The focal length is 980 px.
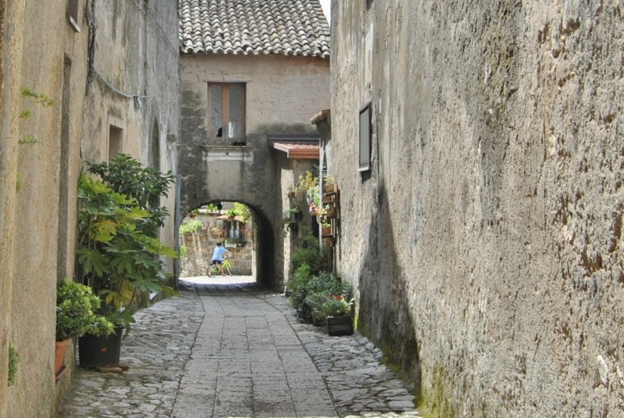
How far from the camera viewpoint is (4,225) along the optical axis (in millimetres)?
3874

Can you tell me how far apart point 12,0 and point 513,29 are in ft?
7.48

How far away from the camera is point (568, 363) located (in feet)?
12.5

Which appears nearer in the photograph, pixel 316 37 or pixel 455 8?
pixel 455 8

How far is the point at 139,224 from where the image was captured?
372 inches

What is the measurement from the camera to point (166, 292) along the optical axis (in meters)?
8.69

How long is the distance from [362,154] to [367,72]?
886 millimetres

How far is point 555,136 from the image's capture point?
3.99 m

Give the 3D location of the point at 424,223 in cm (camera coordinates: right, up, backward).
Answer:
(81, -11, -708)

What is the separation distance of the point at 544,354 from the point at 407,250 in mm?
3791

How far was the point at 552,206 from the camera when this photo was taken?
4023 millimetres

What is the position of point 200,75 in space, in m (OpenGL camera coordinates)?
(-2.47, 2.95, -21.84)

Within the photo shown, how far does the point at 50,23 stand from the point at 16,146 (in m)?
1.95

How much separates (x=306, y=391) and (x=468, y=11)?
10.9ft

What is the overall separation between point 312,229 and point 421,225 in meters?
9.90

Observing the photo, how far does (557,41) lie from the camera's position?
3.95 m

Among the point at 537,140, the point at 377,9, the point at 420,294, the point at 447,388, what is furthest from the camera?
the point at 377,9

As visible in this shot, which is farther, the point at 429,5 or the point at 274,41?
the point at 274,41

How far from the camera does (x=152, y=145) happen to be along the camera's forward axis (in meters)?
15.9

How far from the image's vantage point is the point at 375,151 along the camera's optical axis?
9871mm

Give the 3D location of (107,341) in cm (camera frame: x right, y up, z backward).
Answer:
(-170, -110, -818)

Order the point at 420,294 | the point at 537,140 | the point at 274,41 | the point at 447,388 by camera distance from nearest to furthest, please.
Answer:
1. the point at 537,140
2. the point at 447,388
3. the point at 420,294
4. the point at 274,41

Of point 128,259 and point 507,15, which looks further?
point 128,259
